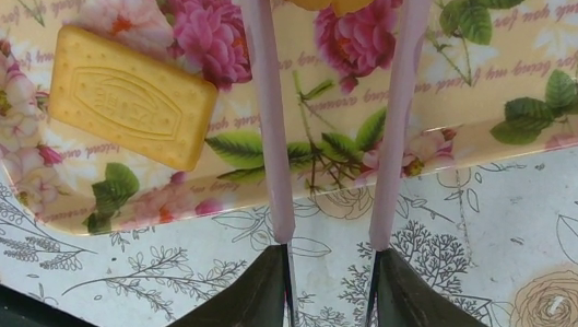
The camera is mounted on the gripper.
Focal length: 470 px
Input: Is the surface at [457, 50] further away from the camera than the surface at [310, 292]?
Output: No
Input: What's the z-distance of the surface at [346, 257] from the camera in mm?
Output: 193
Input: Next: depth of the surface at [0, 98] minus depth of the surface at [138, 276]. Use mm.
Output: -28
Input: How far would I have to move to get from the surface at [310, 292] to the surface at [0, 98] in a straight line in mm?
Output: 139
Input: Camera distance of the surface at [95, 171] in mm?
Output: 196
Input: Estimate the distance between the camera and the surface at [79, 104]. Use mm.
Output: 178
